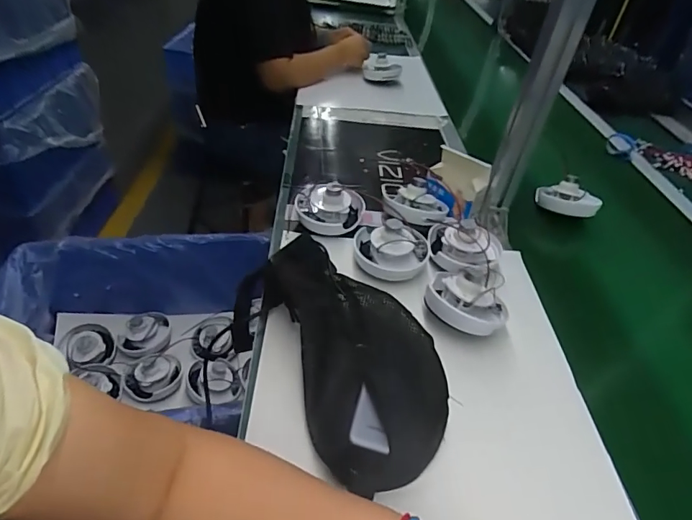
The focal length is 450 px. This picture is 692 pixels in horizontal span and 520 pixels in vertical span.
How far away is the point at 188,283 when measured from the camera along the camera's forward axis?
0.907m

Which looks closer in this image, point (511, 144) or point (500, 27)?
point (511, 144)

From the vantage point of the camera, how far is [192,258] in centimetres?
86.9

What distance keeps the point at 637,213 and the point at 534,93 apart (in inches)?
17.17

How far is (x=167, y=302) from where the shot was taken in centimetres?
94.5

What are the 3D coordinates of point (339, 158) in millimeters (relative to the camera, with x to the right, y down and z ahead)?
(-13, -190, 850)

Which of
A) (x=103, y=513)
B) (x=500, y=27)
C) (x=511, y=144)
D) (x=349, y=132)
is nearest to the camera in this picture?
(x=103, y=513)

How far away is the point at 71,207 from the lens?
1331 mm

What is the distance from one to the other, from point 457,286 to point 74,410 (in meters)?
0.430

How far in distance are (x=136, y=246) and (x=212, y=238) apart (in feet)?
0.451

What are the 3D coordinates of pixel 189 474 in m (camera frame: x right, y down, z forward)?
(-0.115, 0.157, 0.333)

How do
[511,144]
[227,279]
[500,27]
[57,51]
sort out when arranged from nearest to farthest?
[511,144], [227,279], [57,51], [500,27]

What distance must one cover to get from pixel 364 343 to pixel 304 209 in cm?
27.5

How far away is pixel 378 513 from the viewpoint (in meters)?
0.331

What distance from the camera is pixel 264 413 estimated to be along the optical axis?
491mm

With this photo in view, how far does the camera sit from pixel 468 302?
53.9 centimetres

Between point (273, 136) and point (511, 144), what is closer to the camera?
point (511, 144)

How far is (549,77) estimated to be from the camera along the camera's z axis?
1.891ft

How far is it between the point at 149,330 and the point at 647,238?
0.984m

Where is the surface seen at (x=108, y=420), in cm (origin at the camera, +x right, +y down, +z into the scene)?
(-16.5, 11.1, 31.4)

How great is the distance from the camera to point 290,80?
1.110m

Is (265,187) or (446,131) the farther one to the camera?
(265,187)

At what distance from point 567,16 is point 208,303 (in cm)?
80.1
